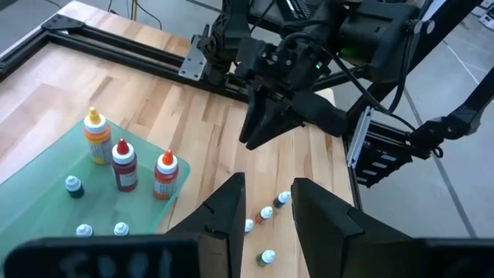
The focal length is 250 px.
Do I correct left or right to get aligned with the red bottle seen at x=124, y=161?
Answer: left
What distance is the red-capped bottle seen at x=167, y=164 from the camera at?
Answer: 34.6 cm
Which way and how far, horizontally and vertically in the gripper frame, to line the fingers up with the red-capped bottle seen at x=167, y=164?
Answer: left: 12.5 cm, down: 9.3 cm
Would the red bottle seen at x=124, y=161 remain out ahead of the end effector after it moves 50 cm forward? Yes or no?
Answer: no
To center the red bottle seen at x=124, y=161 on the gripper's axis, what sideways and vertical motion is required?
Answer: left: 18.1 cm, down: 8.7 cm
